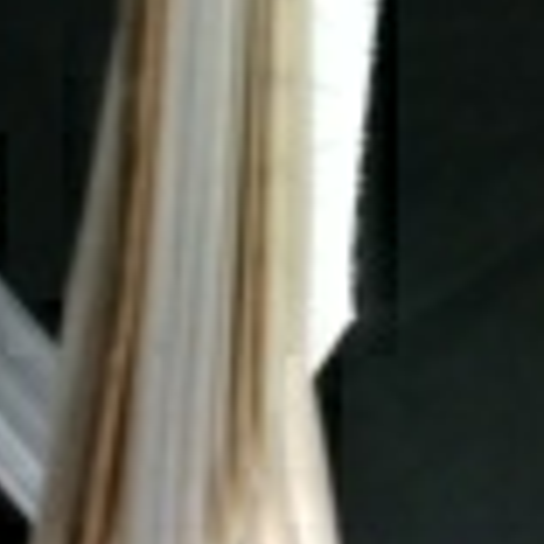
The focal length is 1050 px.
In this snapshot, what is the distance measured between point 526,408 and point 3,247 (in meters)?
0.310

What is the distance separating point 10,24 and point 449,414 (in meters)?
0.327

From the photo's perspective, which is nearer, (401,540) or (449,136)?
(449,136)

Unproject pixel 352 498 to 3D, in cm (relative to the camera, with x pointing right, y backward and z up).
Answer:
(5.1, -67.1, -14.4)

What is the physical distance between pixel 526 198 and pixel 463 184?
0.034 meters

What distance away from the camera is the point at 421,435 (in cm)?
63.8

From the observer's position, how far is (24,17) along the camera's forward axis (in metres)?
0.537

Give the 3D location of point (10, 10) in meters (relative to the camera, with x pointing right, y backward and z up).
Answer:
(-0.129, -0.538, 0.130)

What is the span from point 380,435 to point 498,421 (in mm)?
74

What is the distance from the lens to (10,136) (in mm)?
569

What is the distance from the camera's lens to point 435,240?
584 millimetres

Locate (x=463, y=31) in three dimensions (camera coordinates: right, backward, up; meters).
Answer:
(0.099, -0.537, 0.124)

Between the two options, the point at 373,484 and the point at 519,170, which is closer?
the point at 519,170

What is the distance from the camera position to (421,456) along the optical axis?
64.4 centimetres

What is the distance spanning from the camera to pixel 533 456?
2.037 feet

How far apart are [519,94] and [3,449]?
0.304 m

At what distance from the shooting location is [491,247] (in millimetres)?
575

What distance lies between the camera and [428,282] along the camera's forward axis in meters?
0.595

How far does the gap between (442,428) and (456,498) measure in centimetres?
4.9

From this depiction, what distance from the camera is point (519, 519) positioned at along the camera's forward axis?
64.0 centimetres
